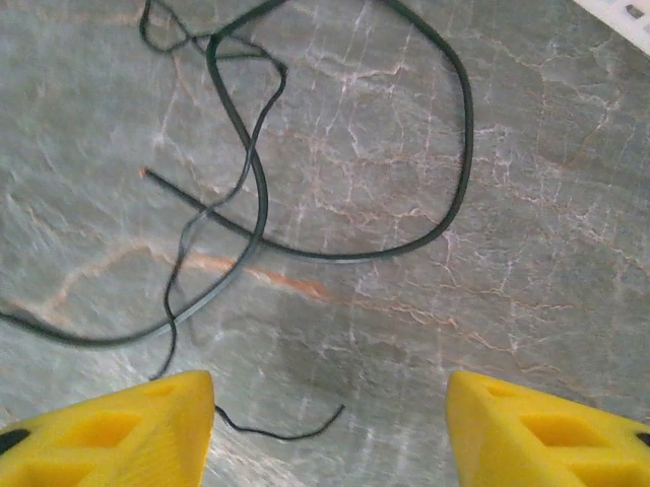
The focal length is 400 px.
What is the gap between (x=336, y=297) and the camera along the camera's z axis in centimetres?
15.0

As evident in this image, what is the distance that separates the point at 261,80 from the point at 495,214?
10.6 centimetres

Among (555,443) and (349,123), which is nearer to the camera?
(555,443)

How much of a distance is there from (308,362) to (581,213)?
121 mm

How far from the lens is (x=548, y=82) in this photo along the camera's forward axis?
0.16m

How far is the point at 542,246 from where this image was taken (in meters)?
0.15

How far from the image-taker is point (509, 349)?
0.492ft

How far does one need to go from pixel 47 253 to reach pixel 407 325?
0.14m

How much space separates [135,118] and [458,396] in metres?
0.15

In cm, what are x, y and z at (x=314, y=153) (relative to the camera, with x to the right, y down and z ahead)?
(-0.6, -3.4, 15.5)

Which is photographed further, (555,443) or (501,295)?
(501,295)

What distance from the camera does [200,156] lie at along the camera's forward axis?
15.4 centimetres

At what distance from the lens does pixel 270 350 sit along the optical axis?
148 mm

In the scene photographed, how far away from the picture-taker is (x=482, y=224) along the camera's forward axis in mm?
154

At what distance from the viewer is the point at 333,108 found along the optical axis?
157 mm

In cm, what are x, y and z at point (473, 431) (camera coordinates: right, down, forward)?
(2.8, 3.7, 7.7)

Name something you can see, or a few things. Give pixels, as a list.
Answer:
- black cables (259, 203)
